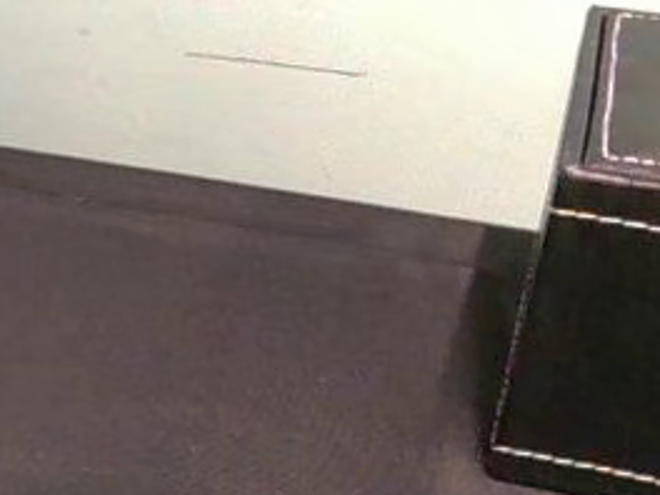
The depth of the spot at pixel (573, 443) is 26.5 centimeters.
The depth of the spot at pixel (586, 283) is 24.1 centimeters.
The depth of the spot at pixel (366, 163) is 68.9 centimeters.
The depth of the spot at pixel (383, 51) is 64.9 centimeters.
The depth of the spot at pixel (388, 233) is 39.3 centimeters.
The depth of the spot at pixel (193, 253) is 37.2 centimeters.
